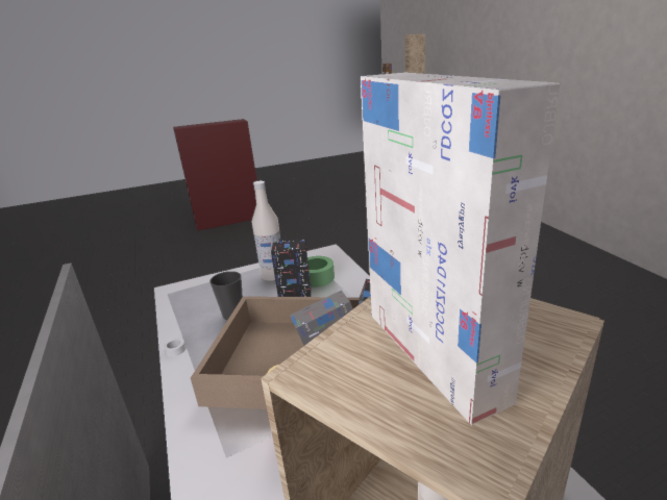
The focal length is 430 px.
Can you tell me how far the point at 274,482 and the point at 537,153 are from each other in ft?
2.19

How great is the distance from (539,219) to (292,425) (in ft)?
1.20

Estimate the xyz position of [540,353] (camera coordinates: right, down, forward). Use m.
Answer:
(0.231, 0.116, 0.469)

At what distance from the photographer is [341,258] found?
57.10 inches

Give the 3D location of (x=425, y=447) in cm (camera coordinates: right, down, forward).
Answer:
(8.1, 17.3, 37.6)

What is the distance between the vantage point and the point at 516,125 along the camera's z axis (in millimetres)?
282

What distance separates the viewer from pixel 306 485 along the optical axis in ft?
1.88

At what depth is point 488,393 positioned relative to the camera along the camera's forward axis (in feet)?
1.25

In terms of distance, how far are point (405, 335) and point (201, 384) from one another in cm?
54.5

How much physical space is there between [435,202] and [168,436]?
73.0cm

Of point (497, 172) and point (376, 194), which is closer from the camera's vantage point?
point (497, 172)

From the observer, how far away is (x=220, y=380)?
2.817 ft

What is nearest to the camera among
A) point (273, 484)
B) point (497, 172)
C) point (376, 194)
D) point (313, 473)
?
point (497, 172)

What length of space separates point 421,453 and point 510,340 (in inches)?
4.90

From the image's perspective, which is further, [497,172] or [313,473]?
[313,473]

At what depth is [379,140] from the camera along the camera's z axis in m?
0.43

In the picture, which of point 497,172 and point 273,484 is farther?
point 273,484

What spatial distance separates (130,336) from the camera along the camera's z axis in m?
2.39

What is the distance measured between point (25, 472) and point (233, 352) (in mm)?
430

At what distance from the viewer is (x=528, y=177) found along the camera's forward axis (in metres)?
0.30

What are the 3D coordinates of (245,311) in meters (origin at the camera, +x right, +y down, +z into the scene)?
(-0.220, 0.156, 1.116)

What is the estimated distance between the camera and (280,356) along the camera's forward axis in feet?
3.32

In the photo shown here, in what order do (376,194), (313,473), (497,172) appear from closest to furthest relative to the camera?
(497,172) < (376,194) < (313,473)
